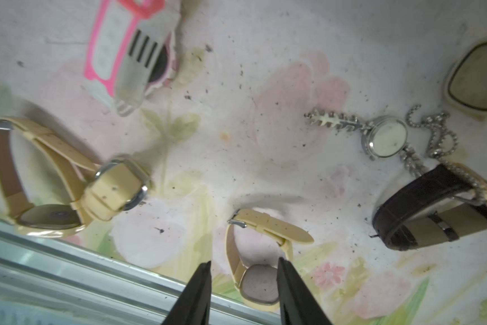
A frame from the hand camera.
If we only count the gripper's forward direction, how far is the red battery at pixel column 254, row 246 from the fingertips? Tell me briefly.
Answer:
There isn't a red battery in this view.
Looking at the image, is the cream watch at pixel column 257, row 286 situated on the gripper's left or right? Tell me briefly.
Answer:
Right for the cream watch at pixel column 257, row 286.
